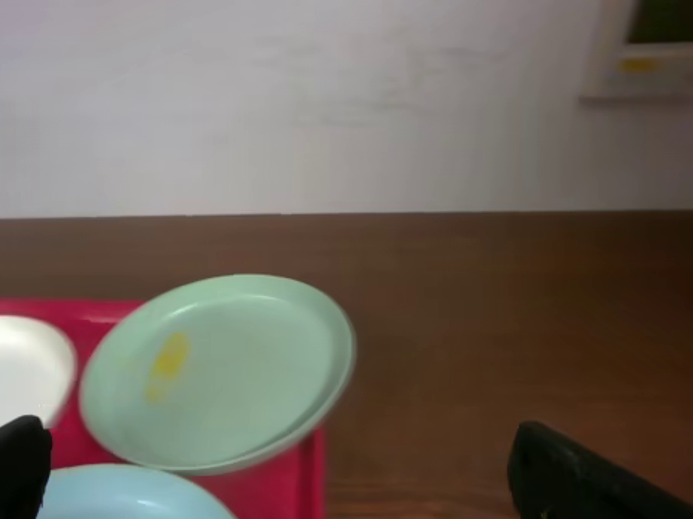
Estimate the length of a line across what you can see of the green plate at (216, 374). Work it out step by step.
Physical size ≈ 18.7 cm
Edges: (82, 414), (353, 336)
Apparent size = √((353 − 82)² + (414 − 336)²) = 282 px
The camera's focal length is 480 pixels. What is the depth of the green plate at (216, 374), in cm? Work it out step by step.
Depth = focal length × physical size / apparent size = 480 × 18.7 / 282 = 31.8 cm
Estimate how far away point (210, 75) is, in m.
0.55
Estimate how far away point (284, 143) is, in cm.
59.2
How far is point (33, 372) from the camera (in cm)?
36.1
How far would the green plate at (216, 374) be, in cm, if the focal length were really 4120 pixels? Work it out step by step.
Depth = focal length × physical size / apparent size = 4120 × 18.7 / 282 = 273.2 cm
